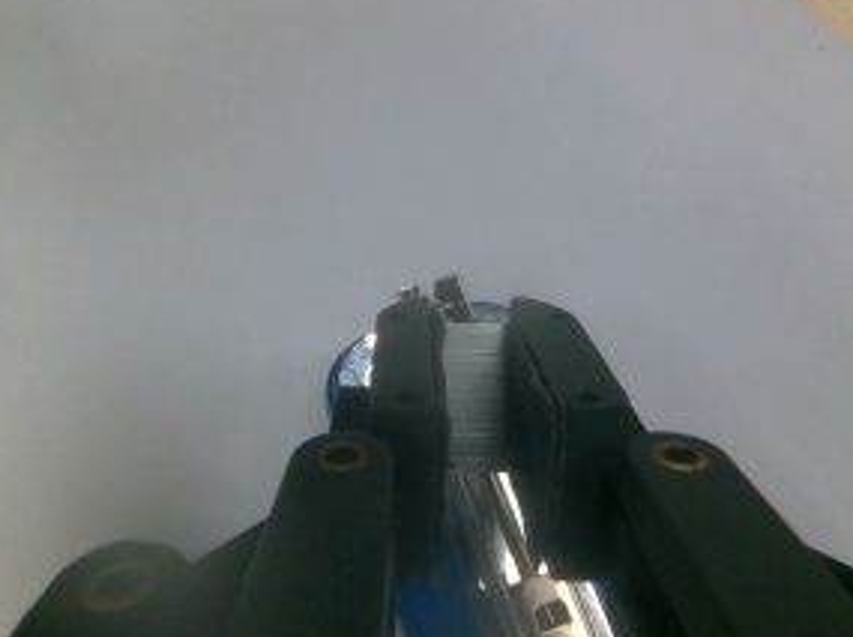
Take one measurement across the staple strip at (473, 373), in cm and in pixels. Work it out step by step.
Actual span ~ 2.0 cm
Endpoints: (471, 323), (477, 467)
Span in pixels = sqrt((477 - 471)**2 + (467 - 323)**2) = 144 px
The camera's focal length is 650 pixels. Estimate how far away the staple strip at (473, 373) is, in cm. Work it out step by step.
Depth = focal length * actual span / span in pixels = 650 * 2.0 / 144 = 9.0 cm
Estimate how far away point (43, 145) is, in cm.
22.0
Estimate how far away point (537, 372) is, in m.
0.083
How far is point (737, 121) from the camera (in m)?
0.220
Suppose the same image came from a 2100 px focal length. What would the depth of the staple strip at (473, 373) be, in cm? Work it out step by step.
Depth = focal length * actual span / span in pixels = 2100 * 2.0 / 144 = 29.2 cm
